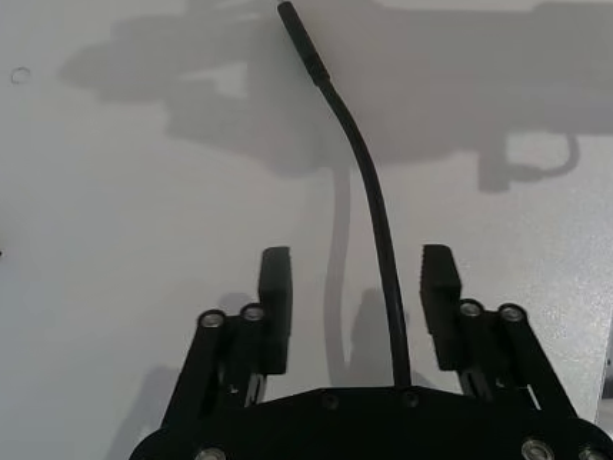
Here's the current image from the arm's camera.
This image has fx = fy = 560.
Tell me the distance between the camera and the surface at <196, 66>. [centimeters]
About 22.4 cm
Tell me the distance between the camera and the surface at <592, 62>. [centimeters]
About 23.4 cm
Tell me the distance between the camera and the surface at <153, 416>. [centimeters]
About 17.0 cm
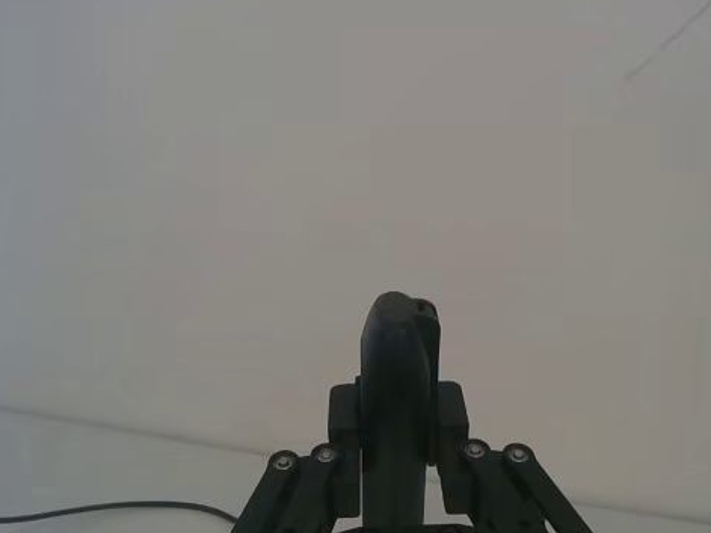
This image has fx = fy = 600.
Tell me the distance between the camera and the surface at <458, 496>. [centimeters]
About 14.6 cm
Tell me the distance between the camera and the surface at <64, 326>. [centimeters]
About 64.4 cm
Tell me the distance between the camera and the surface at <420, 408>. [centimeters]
About 15.4 cm
